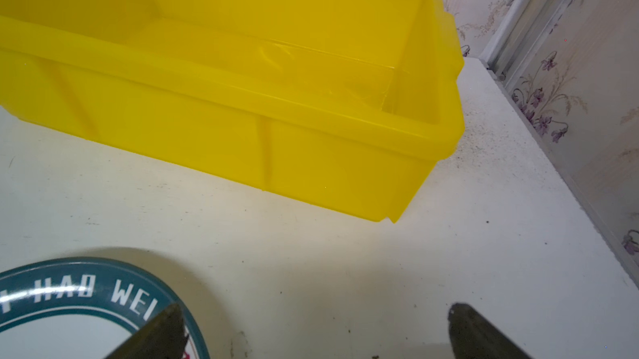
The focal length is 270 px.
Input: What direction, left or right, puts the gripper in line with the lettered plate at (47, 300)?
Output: left
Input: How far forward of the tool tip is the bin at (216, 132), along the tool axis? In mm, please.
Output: 105 millimetres
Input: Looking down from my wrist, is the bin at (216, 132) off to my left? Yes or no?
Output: yes
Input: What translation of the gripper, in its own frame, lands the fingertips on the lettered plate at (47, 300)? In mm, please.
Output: 144 millimetres to the left, then 42 millimetres down, then 40 millimetres forward
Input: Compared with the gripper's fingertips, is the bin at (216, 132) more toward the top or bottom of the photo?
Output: top
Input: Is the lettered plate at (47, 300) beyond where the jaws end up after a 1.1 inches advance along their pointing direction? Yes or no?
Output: yes
